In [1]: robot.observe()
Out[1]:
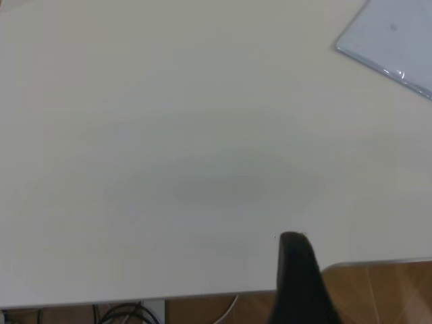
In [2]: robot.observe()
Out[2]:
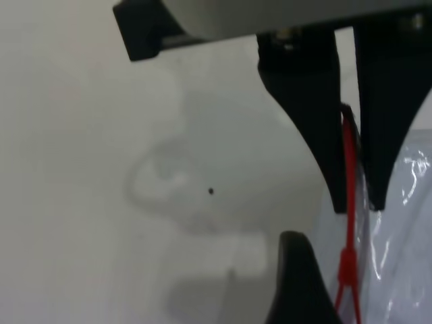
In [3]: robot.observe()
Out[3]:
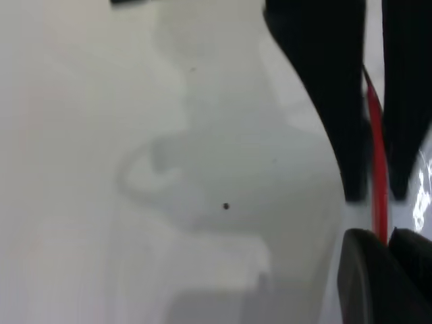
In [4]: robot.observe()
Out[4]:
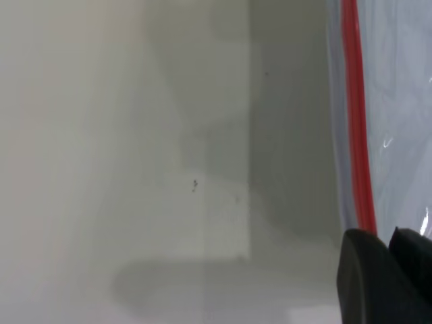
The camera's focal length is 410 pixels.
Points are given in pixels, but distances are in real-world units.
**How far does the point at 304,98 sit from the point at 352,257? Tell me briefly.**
About 7.7 inches, straight-line.

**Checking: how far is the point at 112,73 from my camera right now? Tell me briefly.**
About 11.2 inches.

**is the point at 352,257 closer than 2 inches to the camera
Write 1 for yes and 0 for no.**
0

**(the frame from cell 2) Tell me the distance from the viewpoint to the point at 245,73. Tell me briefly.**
Close to 13.5 inches.

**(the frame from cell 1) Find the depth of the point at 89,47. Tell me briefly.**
About 23.0 inches from the camera.

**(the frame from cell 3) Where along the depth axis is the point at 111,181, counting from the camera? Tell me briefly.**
Looks like 11.5 inches.

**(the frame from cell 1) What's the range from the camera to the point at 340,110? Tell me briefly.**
Somewhere near 21.2 inches.

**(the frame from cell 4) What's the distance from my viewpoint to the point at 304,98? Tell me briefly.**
11.5 inches, roughly.

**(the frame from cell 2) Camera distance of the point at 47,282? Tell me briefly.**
11.4 inches or so.

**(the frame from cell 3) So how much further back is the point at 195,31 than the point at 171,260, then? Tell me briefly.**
Just about 2.4 inches.

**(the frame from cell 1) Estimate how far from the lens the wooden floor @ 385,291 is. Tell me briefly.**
Roughly 46.2 inches.

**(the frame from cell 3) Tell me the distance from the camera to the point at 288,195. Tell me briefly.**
Roughly 11.4 inches from the viewpoint.

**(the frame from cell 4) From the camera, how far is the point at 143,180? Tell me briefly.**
Depth: 10.5 inches.

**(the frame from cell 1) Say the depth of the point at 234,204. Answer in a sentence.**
The point at 234,204 sits about 18.9 inches away.

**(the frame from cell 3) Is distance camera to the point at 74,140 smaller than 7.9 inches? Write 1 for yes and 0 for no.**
0

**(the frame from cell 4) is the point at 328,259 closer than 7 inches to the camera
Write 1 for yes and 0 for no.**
0

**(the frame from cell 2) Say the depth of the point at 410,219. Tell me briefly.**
Approximately 12.0 inches.

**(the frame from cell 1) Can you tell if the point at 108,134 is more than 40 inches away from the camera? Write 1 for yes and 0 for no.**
0

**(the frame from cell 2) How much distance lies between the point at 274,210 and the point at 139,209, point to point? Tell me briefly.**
About 4.0 inches.

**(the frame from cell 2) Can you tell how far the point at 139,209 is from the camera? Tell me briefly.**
Roughly 12.0 inches.

